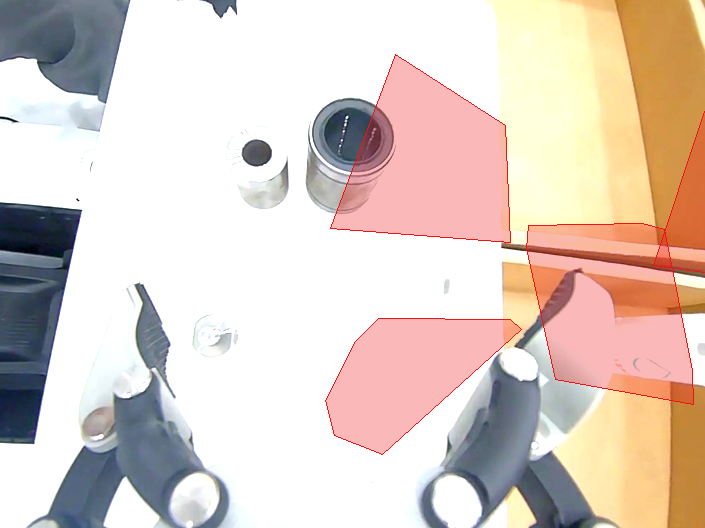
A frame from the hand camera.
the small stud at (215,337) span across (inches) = 1.1
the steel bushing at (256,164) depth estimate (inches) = 8.8
